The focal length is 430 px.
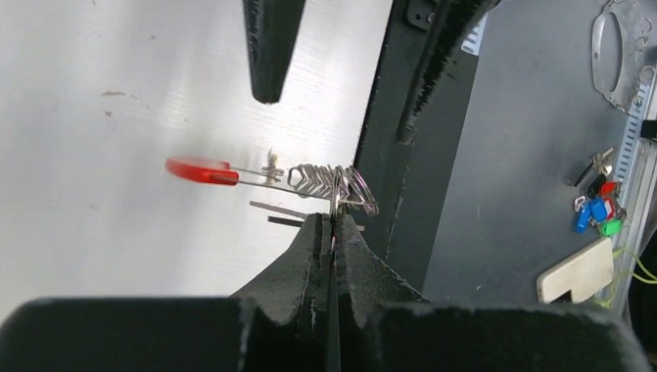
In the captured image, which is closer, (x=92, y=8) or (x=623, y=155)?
(x=92, y=8)

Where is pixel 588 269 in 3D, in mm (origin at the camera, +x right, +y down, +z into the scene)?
(402, 129, 646)

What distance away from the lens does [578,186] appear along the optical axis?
0.617 metres

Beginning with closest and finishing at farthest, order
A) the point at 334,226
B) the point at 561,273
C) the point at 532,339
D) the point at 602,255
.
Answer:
1. the point at 532,339
2. the point at 334,226
3. the point at 561,273
4. the point at 602,255

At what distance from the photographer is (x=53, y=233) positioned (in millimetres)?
344

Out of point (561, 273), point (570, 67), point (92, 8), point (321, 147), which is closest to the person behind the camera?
point (92, 8)

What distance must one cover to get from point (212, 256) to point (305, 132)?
0.148 m

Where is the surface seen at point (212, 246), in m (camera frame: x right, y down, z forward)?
(-0.108, 0.056, 0.401)

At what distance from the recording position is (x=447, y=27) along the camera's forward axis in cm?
9.8

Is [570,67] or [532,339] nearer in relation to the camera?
[532,339]

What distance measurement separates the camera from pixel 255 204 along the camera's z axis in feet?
1.349

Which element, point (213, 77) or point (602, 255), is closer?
point (213, 77)

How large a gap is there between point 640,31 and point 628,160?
0.199 meters

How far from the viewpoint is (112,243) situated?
36.4cm

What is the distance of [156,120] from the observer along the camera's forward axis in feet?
1.190

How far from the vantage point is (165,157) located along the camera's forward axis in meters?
0.371

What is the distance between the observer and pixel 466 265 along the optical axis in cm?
54.3

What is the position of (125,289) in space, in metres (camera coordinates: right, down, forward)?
(-0.176, 0.090, 0.375)

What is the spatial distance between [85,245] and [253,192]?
0.146 meters

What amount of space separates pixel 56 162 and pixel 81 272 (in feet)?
0.307

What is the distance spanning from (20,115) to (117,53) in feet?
0.278

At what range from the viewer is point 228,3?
0.372 metres
